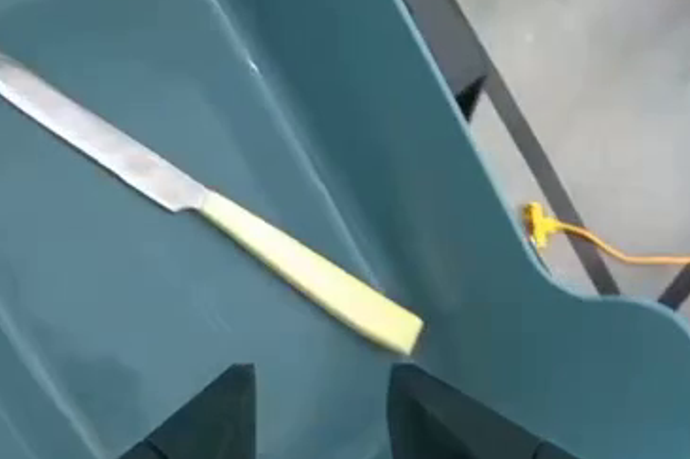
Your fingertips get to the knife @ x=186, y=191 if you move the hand 4.6 cm left, 0.3 cm up and 14.9 cm forward.
